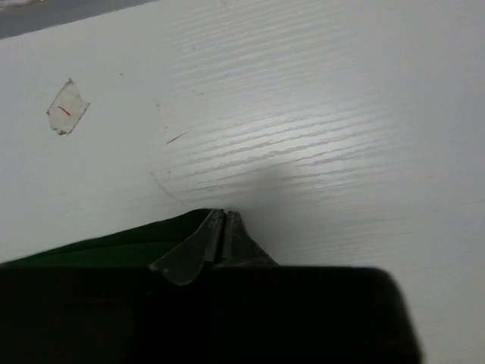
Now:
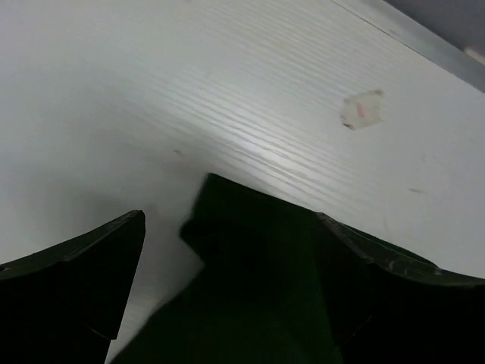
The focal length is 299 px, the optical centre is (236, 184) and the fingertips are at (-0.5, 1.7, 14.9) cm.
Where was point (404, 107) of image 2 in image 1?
[102, 74]
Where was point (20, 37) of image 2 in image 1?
out of view
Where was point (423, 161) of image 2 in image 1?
[159, 106]
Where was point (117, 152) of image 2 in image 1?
out of view
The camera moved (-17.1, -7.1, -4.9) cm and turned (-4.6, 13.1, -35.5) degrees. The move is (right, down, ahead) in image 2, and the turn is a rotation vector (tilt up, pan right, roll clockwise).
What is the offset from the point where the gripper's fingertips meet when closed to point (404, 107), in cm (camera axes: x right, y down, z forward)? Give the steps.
In image 1: (102, 74)
Lens distortion: small
Without the rotation = (102, 74) rotated by (4.6, -13.1, 35.5) degrees = (123, -57)
Parallax in x = 123 - 404 = -281 px
Pixels from centre = 123 - 236 = -113 px
Depth = (focal length * move right - pixels from centre * move ahead) / parallax = (299 * (-17.1) - (-113) * (-4.9)) / (-281) = (-5112.9 - 553.7) / (-281) = -5666.6 / (-281) = 20.2 cm
Right of the camera ~ 11.5 cm
Down from the camera ~ -5.3 cm
From the fingertips = (right, down, depth) - fingertips = (11.5, -5.3, 20.2) - (-0.5, 1.7, 14.9) = (12.0, -7.0, 5.3) cm
Between the fingers? no
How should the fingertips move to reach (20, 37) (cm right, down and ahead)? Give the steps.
In image 1: out of view, so can't triangulate
Estimated depth ~ 17.1 cm
Right of the camera ~ -12.6 cm
Down from the camera ~ -8.6 cm
From the fingertips = (right, down, depth) - fingertips = (-12.6, -8.6, 17.1) - (-0.5, 1.7, 14.9) = (-12.1, -10.3, 2.2) cm
Between the fingers? no
